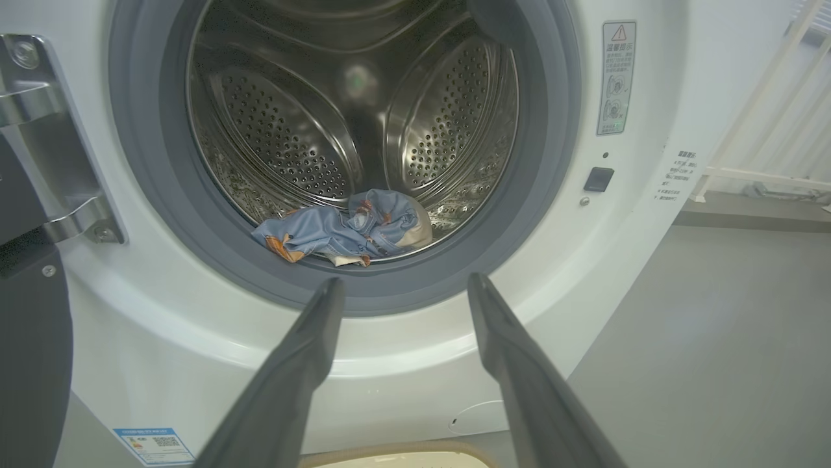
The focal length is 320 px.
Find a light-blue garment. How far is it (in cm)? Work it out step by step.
Position in the image: (365, 234)
Edge pixels: (276, 252), (425, 212)
Span in pixels = √((425 − 276)² + (252 − 212)²) = 154 px
Physical span ≈ 18.1 cm
Distance from the camera = focal length × physical span ÷ span in pixels = 320 × 18.1 ÷ 154 = 37.6 cm
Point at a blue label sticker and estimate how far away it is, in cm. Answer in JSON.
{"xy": [154, 442], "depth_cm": 37.6}
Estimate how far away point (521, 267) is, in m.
0.331
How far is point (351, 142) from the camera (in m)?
0.582
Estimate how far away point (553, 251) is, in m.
0.322
